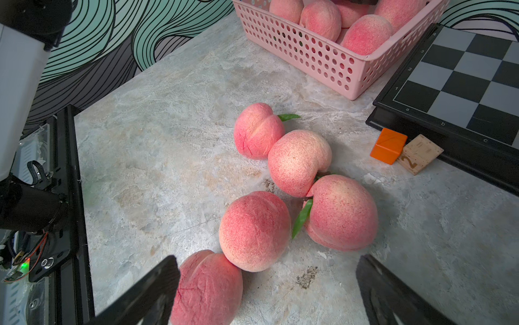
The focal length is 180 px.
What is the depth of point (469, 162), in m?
0.218
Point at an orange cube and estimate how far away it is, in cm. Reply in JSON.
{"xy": [388, 148], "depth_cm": 22.8}
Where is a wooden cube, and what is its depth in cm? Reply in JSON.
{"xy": [420, 151], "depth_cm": 21.7}
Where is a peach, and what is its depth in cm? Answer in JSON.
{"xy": [256, 222], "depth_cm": 17.3}
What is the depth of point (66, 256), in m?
0.279
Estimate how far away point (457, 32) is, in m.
0.270
